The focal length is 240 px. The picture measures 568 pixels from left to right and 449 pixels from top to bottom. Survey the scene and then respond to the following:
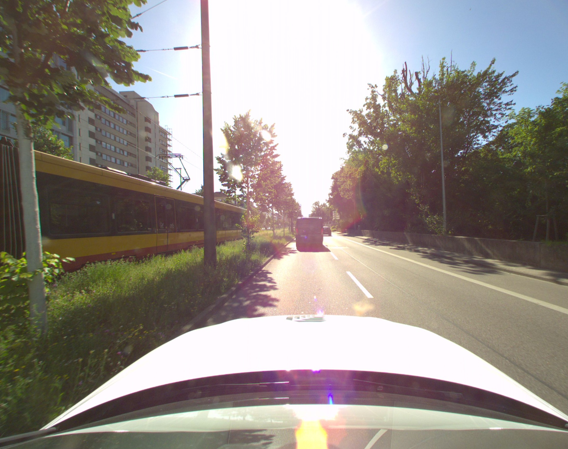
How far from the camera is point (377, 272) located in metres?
7.46

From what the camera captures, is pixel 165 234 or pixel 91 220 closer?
pixel 91 220

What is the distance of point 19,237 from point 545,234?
61.3 feet

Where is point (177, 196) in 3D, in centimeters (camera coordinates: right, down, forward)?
(-514, -134, 1222)

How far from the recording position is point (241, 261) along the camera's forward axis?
30.2 ft

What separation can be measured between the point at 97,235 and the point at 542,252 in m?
13.6

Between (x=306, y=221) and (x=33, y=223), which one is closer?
(x=33, y=223)

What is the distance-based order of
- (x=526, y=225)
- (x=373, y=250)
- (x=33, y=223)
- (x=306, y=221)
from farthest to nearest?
(x=306, y=221)
(x=373, y=250)
(x=526, y=225)
(x=33, y=223)

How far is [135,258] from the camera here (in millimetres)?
9296

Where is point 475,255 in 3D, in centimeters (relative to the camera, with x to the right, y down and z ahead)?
(840, 132, 989)

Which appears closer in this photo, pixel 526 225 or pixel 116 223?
pixel 116 223

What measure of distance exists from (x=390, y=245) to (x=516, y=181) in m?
8.51

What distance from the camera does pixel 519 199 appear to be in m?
10.7

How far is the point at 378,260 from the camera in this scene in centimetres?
1018

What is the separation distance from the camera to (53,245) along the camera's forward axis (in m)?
6.36

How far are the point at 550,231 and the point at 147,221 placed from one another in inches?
681

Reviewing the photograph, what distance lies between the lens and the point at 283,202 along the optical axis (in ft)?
73.7

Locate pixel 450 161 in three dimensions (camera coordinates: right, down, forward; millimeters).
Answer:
(9866, -3699, 13410)

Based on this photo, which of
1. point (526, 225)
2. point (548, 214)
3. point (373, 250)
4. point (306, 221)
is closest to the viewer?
point (548, 214)

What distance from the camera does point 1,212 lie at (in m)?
5.41

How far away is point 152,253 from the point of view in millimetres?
10244

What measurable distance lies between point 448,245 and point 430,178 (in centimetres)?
584

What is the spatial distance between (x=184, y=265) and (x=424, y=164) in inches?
608
